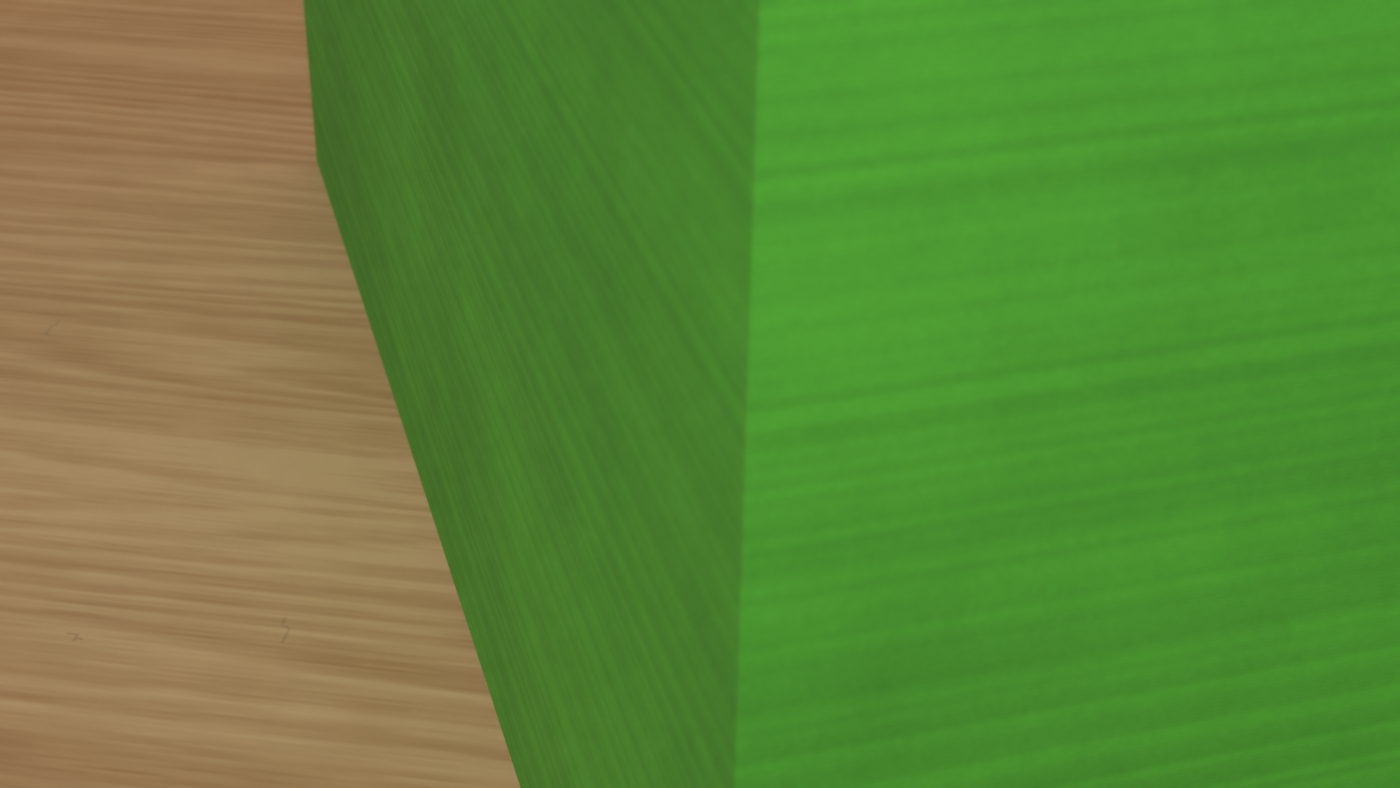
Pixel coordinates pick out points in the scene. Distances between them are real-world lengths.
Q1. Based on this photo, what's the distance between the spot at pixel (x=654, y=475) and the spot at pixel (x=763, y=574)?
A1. about 0.04 m

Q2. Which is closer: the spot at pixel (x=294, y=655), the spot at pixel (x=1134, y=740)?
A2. the spot at pixel (x=1134, y=740)

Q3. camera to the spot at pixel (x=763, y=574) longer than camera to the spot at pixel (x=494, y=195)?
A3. no

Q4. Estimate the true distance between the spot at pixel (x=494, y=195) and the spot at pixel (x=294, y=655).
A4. about 0.13 m

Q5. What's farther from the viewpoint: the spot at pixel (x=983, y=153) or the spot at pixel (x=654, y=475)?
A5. the spot at pixel (x=654, y=475)

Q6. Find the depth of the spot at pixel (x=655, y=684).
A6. about 0.27 m

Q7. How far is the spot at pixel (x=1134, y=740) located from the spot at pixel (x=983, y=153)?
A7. about 0.08 m

